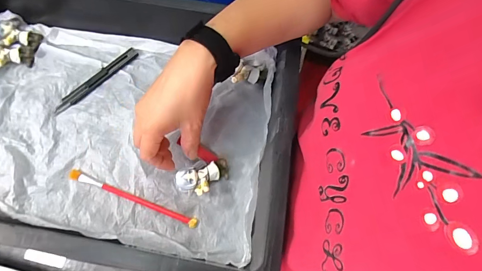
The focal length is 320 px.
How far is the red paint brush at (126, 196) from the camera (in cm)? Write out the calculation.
Edges: (69, 171), (197, 224)
Real span parallel to the image plane ≈ 16.2 cm
Span in pixels = √((197 - 69)² + (224 - 171)²) = 139 px
Distance = focal length × real span / span in pixels = 320 × 16.2 / 139 = 37.3 cm
